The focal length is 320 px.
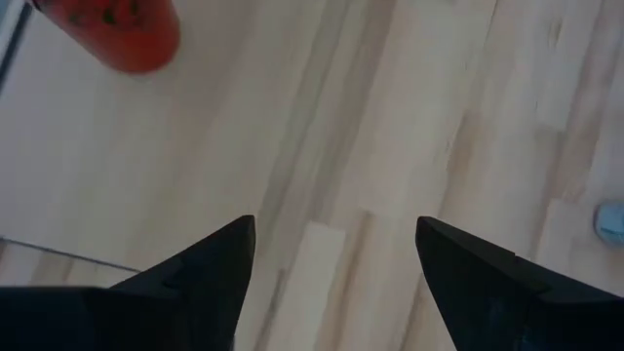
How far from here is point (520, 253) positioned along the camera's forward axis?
36.0 cm

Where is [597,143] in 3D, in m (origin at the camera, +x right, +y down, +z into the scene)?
(0.348, -0.043, 0.384)

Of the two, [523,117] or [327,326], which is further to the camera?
[523,117]

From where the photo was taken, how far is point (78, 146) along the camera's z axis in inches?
8.89

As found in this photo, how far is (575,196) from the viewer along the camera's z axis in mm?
377

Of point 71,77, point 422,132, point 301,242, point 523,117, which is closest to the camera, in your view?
point 71,77

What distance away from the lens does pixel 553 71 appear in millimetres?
370

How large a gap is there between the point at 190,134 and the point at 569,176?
0.425 m

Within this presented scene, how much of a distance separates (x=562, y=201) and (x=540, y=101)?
12.1 centimetres

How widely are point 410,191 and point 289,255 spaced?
142mm

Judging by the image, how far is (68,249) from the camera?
8.86 inches

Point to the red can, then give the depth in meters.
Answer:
(123, 28), 0.168 meters

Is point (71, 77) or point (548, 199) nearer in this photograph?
point (71, 77)

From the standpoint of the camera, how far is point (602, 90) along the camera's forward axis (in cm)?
38.5

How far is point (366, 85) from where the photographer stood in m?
0.321

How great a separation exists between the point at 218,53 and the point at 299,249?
18.8 centimetres

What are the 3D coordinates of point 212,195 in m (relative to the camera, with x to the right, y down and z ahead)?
(-0.080, 0.013, 0.246)

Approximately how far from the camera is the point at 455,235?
8.9cm
